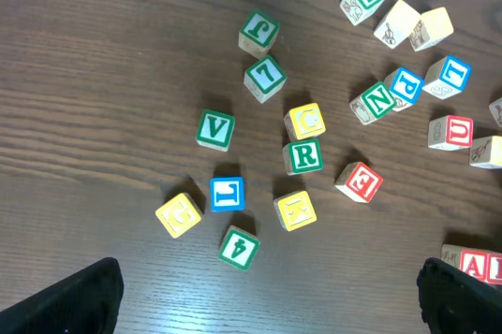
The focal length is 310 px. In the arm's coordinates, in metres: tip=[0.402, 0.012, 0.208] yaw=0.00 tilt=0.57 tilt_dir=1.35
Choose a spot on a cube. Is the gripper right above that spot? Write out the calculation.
Cube: at (263, 75)
Spot straight below the gripper: (236, 225)
Gap right in the picture ≈ 0.022 m
Gap up in the picture ≈ 0.141 m
Picture right, in the arm's axes = (cos(yaw), sin(yaw)) = (cos(0.00), sin(0.00)) = (1.000, 0.000)
Picture up, in the arm's axes = (-sin(yaw), cos(yaw)) = (0.000, 1.000)
Move = gap right * picture right + gap up * picture up = 0.022 * (1.000, 0.000) + 0.141 * (0.000, 1.000) = (0.022, 0.141) m
New position = tip + move = (0.402, 0.012) + (0.022, 0.141) = (0.424, 0.153) m
Length of the move = sqrt(0.022^2 + 0.141^2) = 0.143 m
Lined up (within 0.02 m)? 0.143 >= 0.02, so no
